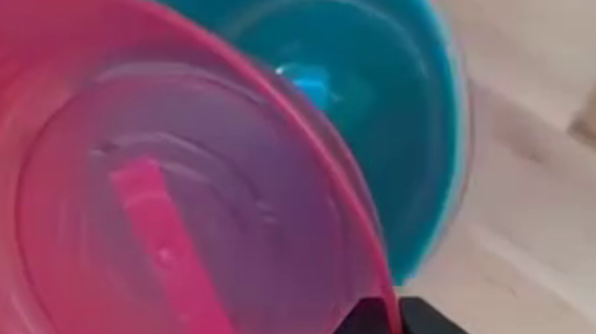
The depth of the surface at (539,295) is 19.9 centimetres.
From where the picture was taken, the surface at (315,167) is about 12.4 centimetres away.
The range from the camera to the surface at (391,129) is 20.5 centimetres.
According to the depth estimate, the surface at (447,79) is 19.5 centimetres from the camera.
